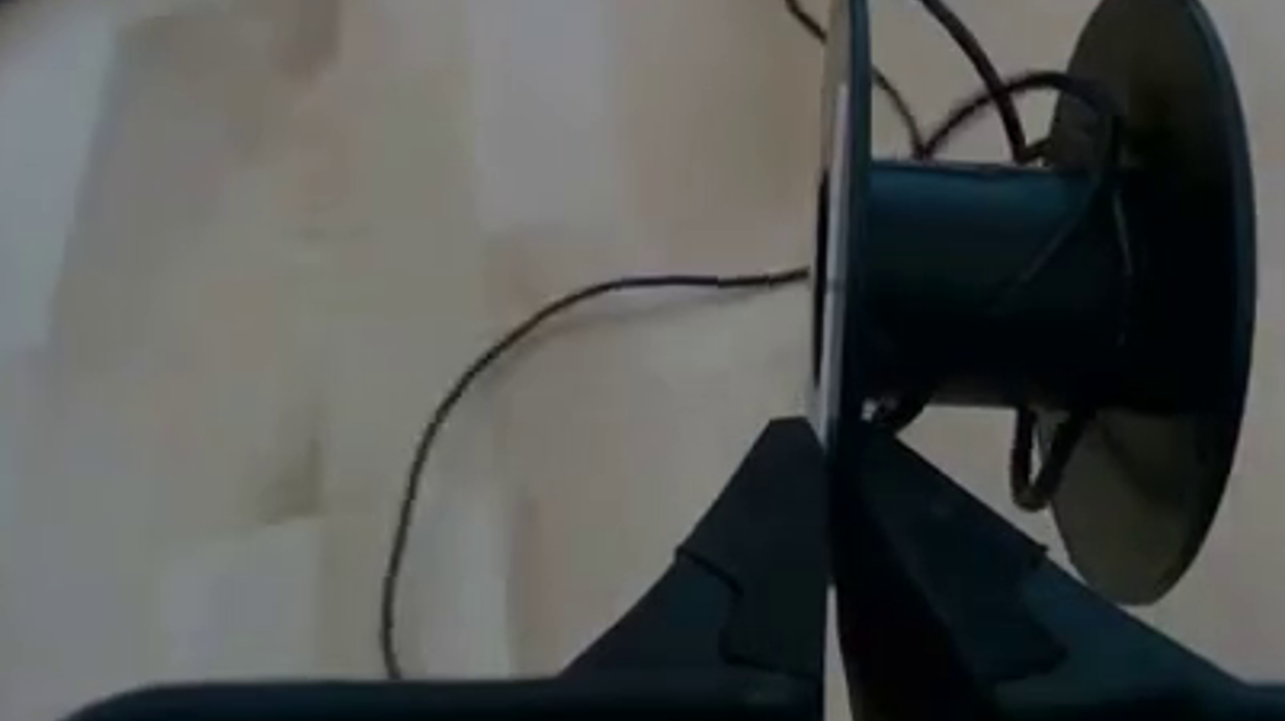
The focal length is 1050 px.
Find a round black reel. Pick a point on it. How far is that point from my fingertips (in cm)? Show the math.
Where the fingertips would meet: at (830, 463), depth ≈ 10.9 cm
Round black reel: at (1091, 328), depth ≈ 11.3 cm
Ahead = object depth − fingertip depth = 11.3 − 10.9 = 0.4 cm
Right of the fingertips ≈ 2.9 cm
Down from the fingertips ≈ -1.4 cm
Straight-line distance = √(ahead² + right² + down²) = √(0.4² + 2.9² + (-1.4)²) = 3.2 cm
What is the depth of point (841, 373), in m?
0.102
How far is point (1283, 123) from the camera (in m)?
0.249
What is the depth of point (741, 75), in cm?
29.3
